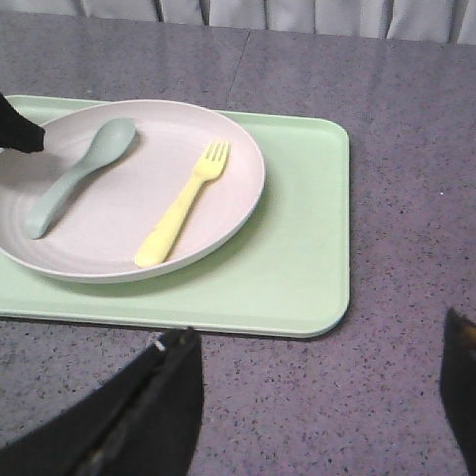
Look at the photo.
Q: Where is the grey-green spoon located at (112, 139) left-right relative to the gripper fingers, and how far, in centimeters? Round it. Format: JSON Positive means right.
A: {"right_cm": -19}
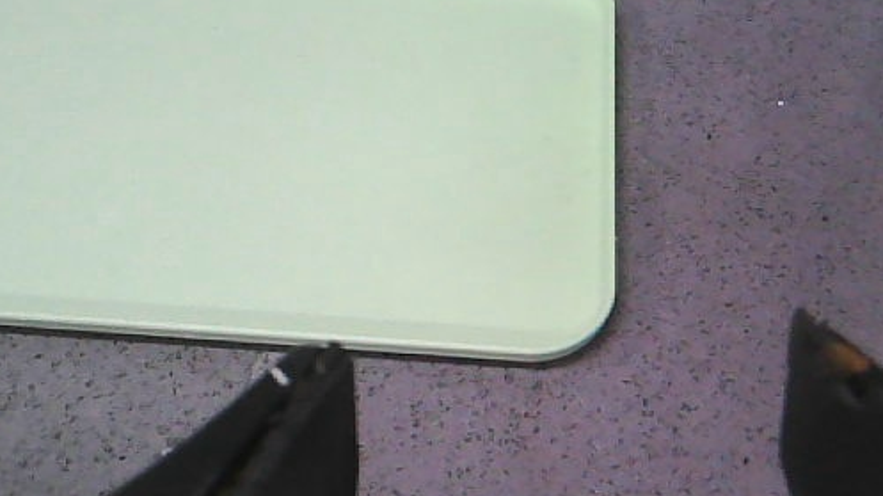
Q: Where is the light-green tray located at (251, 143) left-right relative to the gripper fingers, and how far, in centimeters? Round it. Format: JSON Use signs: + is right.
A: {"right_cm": -14}
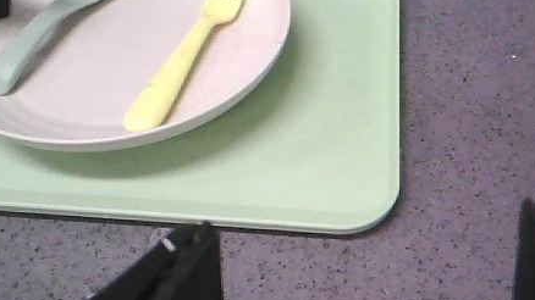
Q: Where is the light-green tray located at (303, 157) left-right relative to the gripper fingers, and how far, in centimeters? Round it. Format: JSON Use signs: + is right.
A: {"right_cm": -4}
